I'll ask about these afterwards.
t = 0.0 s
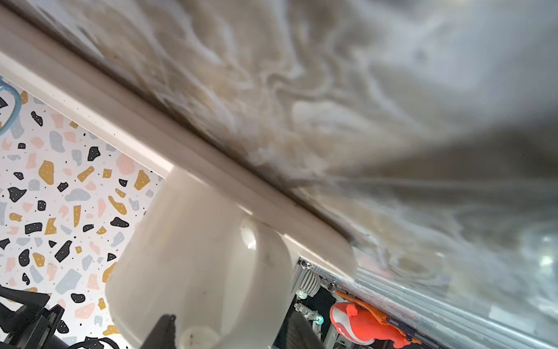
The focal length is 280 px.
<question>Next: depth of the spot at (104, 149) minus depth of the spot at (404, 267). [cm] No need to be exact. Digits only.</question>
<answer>59</answer>
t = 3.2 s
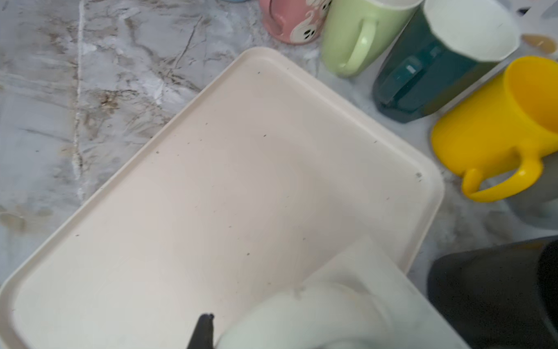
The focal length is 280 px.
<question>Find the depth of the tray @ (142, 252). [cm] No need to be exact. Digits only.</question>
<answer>24</answer>
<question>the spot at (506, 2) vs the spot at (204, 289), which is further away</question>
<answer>spot at (506, 2)</answer>
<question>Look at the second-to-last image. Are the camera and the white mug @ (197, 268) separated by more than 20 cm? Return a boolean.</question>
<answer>False</answer>
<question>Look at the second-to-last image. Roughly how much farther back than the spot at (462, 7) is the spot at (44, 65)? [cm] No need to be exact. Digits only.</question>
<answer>5</answer>
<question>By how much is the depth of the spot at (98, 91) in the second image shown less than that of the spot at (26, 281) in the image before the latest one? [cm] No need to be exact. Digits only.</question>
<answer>35</answer>
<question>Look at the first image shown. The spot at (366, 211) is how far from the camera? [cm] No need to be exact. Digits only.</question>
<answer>9</answer>
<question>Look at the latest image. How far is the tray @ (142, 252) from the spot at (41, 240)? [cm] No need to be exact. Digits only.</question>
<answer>10</answer>
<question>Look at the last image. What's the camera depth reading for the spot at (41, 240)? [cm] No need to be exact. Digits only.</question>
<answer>22</answer>
